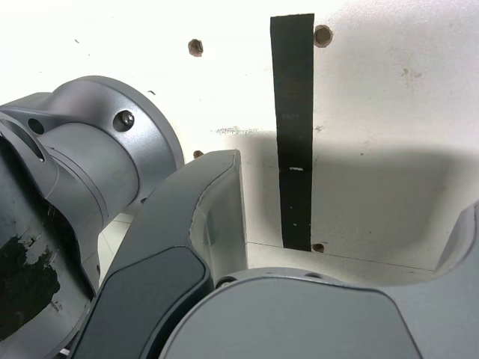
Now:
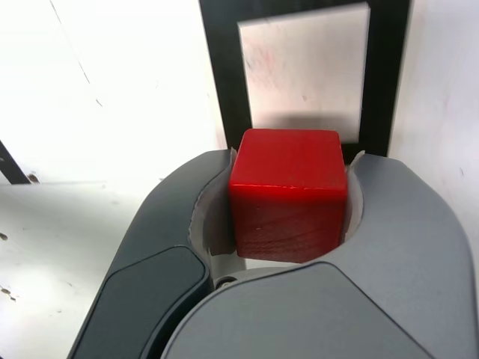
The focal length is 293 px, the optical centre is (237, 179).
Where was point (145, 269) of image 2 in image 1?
on the gripper
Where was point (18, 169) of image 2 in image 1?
[307, 236]
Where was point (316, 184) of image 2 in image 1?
out of view
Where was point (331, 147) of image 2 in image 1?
out of view
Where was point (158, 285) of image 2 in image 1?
on the gripper
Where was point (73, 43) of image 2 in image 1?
out of view
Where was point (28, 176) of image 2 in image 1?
[314, 244]
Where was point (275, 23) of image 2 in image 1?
out of view
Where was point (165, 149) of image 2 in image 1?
out of view
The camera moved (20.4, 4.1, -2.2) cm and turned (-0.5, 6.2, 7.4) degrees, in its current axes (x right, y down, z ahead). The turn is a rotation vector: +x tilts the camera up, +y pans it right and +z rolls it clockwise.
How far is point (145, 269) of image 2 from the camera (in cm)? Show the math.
In image 1: it moves with the camera, so can't triangulate
Depth by eye: about 7.1 cm
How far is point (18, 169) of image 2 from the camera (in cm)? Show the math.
In image 1: (307, 236)
Lens distortion: small
Corrected for the turn = (307, 236) rotated by (0.5, -6.2, -7.4) degrees = (281, 225)
Disparity in x = 281 - 18 = 263 px
Pixels from centre = 281 - 237 = 44 px
Depth = (focal length * move right - pixels from centre * move ahead) / disparity = (293 * 20.4 - 44 * (-2.2)) / 263 = (5977.2 - (-96.8)) / 263 = 6074 / 263 = 23.1 cm
